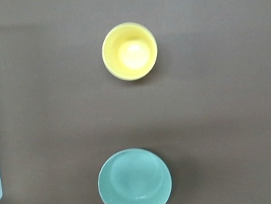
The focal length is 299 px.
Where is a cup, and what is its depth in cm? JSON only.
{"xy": [129, 51], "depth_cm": 48.9}
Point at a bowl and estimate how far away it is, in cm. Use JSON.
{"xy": [135, 183], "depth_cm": 53.3}
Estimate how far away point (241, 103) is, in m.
0.50
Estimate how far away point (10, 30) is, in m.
0.49
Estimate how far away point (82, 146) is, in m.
0.52
